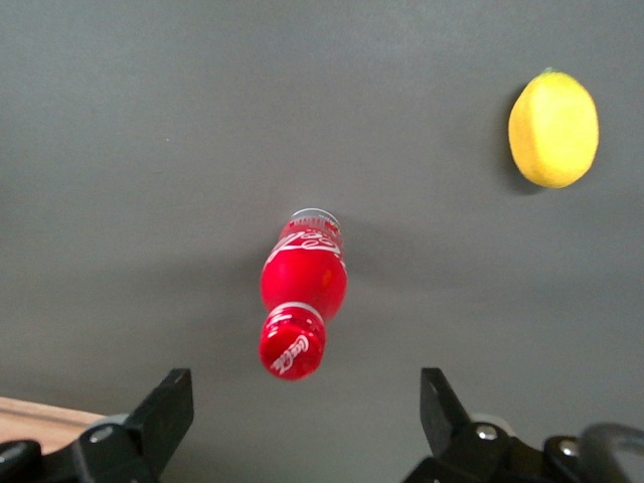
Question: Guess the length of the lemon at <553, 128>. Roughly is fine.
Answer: Around 8 centimeters long.

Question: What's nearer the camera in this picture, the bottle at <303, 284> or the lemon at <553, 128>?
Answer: Closer: the bottle

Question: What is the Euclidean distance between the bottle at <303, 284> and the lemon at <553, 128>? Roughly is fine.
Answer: It comes to 22 centimeters.

